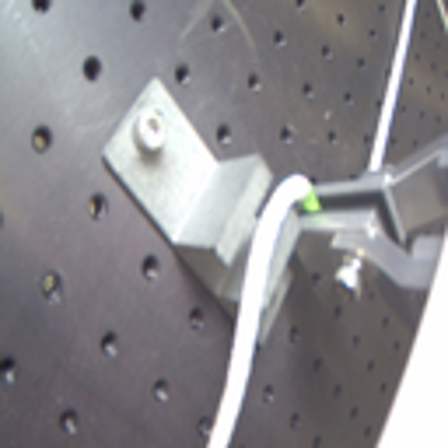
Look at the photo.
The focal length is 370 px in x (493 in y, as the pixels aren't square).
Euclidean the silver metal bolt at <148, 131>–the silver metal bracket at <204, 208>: 2.7 centimetres
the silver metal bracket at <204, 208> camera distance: 12.6 centimetres
